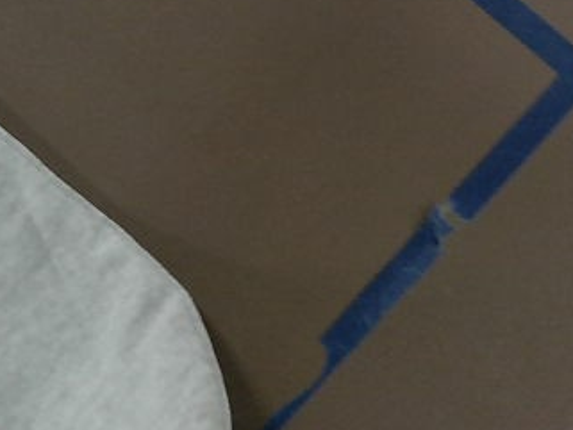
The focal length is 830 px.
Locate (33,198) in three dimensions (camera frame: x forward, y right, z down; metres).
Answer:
(0.259, -0.082, -0.005)

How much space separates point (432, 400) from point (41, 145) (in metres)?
0.149

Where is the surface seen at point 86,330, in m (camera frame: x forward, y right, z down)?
(0.255, -0.062, 0.036)

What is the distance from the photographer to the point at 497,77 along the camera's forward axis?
0.271m

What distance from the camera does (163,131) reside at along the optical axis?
267mm

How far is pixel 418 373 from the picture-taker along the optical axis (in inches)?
10.58

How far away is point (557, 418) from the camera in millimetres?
270

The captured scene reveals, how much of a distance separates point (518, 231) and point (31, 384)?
161mm

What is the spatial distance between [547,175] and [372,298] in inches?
2.64

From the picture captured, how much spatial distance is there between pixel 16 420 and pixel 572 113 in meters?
0.200

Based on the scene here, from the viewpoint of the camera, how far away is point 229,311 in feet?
0.875

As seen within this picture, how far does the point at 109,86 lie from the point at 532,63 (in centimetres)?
13.6

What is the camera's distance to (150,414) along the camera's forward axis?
23.8 centimetres

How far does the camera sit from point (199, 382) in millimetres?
236

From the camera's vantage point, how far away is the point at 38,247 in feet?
0.848

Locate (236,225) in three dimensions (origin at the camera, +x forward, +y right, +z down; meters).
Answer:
(0.267, -0.016, 0.003)

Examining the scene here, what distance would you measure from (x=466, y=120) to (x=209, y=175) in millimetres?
84

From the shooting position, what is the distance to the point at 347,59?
0.269m
